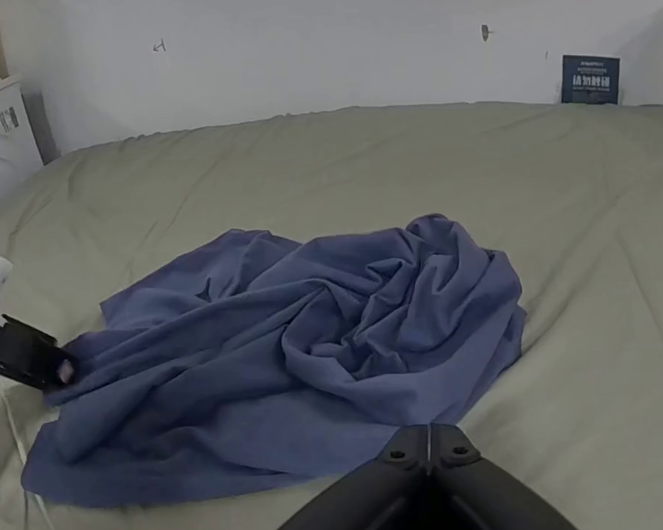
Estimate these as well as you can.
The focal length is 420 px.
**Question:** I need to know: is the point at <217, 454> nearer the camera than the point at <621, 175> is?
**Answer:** yes

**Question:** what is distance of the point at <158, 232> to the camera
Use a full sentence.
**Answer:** From where the picture was taken, the point at <158, 232> is about 0.602 m away.

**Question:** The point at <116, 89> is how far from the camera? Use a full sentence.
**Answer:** Looking through the camera, the point at <116, 89> is about 1.280 m away.

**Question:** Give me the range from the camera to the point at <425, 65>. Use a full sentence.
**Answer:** The point at <425, 65> appears at a camera distance of 1.048 m.

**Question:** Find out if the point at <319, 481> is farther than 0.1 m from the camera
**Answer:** yes

